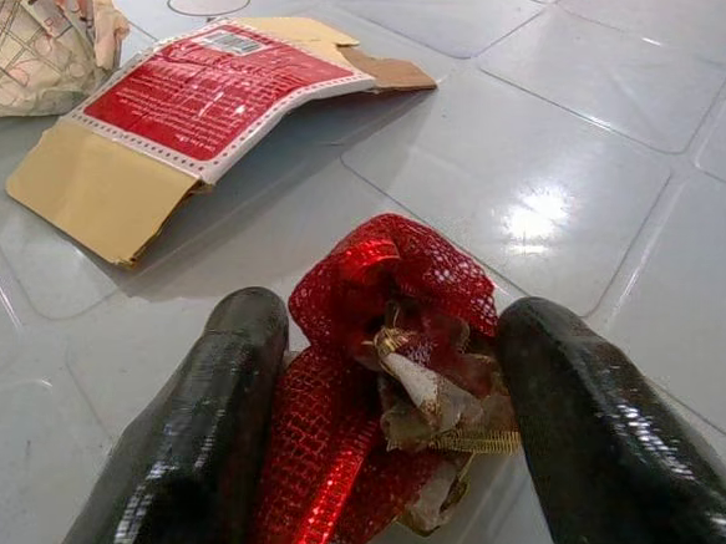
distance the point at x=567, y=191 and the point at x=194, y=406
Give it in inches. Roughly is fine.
6

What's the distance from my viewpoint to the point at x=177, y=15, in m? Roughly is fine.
0.28

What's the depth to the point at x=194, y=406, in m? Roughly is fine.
0.07

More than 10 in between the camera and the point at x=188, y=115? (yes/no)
no

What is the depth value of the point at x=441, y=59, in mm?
250

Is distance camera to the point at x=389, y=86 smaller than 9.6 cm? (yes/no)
no

